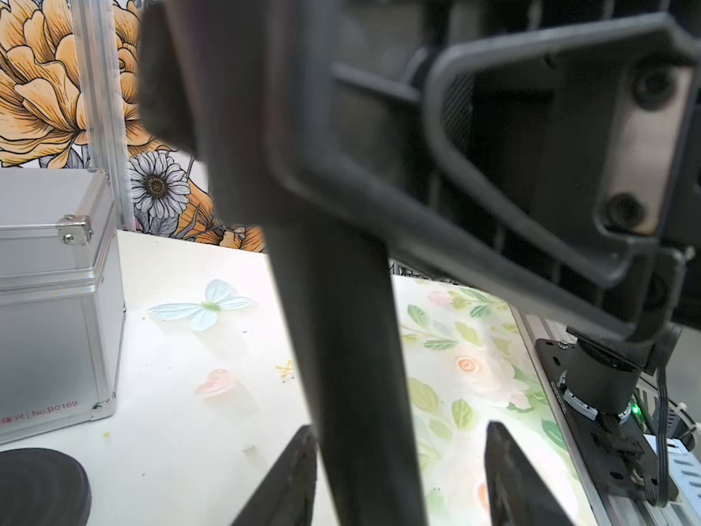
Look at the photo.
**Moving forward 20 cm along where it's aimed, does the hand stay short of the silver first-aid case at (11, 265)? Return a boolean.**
False

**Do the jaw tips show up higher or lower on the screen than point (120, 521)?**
Higher

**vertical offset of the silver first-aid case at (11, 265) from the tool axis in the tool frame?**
38 mm down

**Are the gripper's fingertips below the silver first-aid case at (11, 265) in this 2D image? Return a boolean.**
True

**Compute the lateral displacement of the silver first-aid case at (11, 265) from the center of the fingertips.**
263 mm to the left

